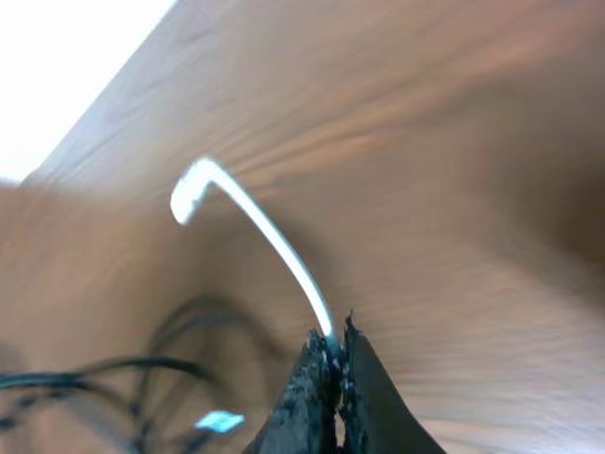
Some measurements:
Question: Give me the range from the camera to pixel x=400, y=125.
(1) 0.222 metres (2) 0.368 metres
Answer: 1

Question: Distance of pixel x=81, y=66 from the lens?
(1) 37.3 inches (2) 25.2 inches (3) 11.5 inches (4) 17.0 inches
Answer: 2

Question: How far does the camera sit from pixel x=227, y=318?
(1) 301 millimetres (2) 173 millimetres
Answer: 1

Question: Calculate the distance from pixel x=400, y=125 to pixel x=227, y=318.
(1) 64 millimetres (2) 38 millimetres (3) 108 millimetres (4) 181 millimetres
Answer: 4

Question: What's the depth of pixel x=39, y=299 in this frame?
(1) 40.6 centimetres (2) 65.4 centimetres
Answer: 2

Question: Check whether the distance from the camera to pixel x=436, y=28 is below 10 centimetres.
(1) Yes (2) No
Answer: 2

